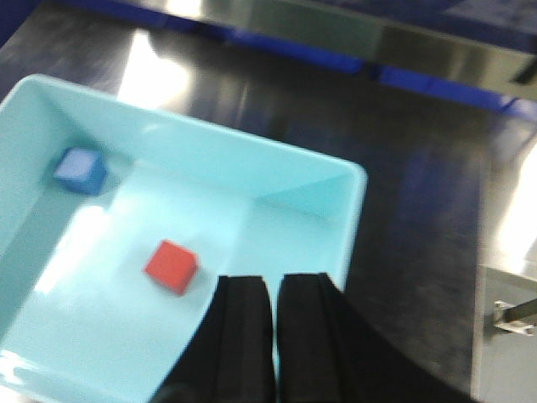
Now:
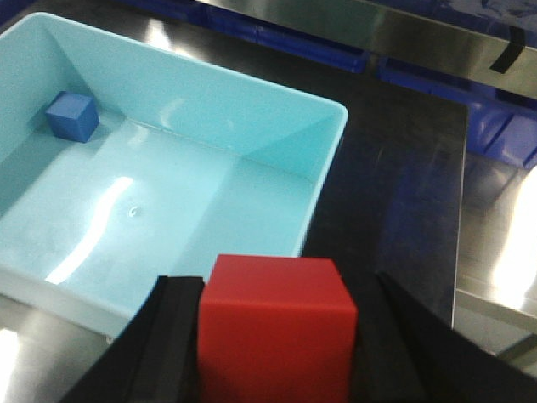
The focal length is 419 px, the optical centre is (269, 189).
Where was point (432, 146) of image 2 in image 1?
[448, 164]
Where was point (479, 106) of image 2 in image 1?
hidden
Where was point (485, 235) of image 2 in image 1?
[501, 204]
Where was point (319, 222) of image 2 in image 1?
hidden
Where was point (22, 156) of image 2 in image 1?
[39, 220]
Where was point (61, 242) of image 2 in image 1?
[90, 313]
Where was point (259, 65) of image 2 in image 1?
[264, 81]
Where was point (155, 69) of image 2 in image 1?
[160, 128]
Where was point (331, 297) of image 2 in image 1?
on the gripper
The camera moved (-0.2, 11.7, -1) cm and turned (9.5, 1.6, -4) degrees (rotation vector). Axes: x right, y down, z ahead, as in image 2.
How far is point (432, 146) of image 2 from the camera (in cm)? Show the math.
Same point in image 1: (448, 164)
Lens distortion: small
With the camera's turn undone = (448, 164) rotated by (-9.5, -1.6, 4) degrees = (434, 246)
Shift in y = 246 - 146 = 100 px
Pixels from centre = 246 - 189 = 57 px
Depth = (focal length * move down - pixels from centre * move ahead) / shift = (419 * 11.7 - 57 * (-1)) / 100 = (4902.3 - (-57)) / 100 = 4959.3 / 100 = 49.6 cm
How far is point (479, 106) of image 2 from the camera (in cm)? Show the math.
Same point in image 1: hidden, so can't triangulate
Estimated depth: about 97.5 cm
